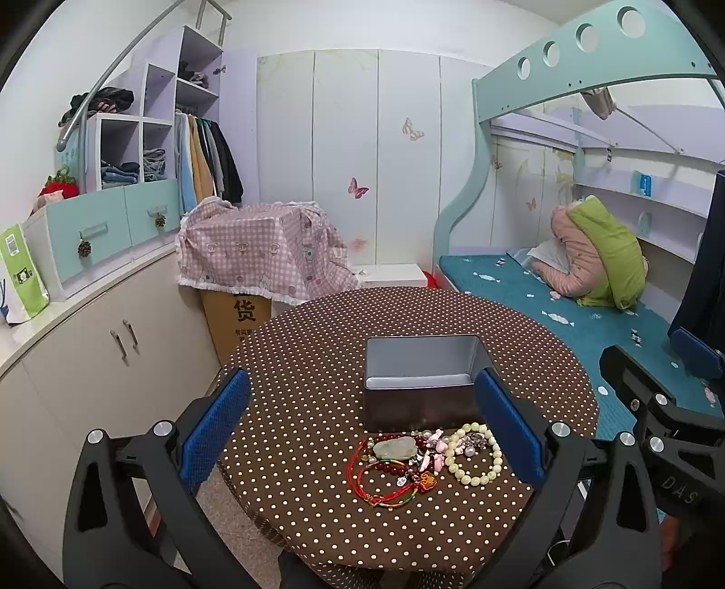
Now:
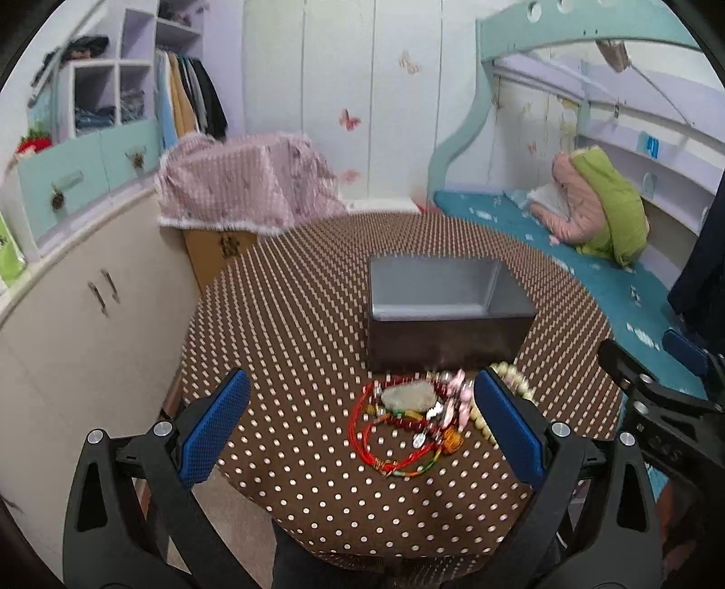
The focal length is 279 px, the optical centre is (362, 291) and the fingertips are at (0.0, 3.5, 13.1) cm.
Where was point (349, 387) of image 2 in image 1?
[348, 441]
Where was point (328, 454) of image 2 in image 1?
[329, 490]
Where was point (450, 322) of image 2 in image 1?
[432, 390]
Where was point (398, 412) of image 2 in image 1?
[386, 460]
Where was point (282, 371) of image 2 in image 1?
[296, 428]
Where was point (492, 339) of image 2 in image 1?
[468, 403]
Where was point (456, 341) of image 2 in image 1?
[436, 405]
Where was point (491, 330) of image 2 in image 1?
[467, 395]
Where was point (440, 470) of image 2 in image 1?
[417, 503]
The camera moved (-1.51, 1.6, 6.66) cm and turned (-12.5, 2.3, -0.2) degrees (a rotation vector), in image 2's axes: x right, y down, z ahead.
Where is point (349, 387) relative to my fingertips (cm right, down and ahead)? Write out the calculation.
Same point in image 1: (348, 441)
Lens distortion: too large to triangulate
Depth ~ 22.7 cm
Right of the camera ~ -1.1 cm
Down from the camera ~ 8.1 cm
Offset = (right, down, depth) - fingertips = (-1.1, 8.1, 22.7) - (0.0, 3.5, 13.1) = (-1.1, 4.6, 9.6) cm
Between the fingers? no
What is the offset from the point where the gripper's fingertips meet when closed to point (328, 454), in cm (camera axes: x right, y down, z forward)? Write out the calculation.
Same point in image 1: (329, 490)
Lens distortion: too large to triangulate
Depth ~ 17.6 cm
Right of the camera ~ -2.5 cm
Down from the camera ~ 11.8 cm
Offset = (right, down, depth) - fingertips = (-2.5, 11.8, 17.6) - (0.0, 3.5, 13.1) = (-2.5, 8.3, 4.5) cm
Between the fingers? no
